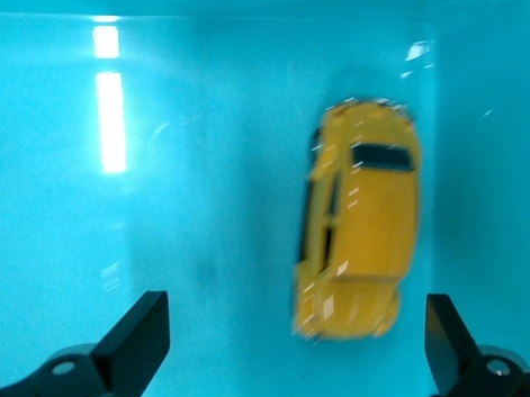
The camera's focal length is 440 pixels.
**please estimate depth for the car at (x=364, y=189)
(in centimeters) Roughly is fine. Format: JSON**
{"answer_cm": 17}

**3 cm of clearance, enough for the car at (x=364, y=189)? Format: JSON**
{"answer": false}

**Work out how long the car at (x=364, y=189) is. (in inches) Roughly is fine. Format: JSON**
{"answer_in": 4}

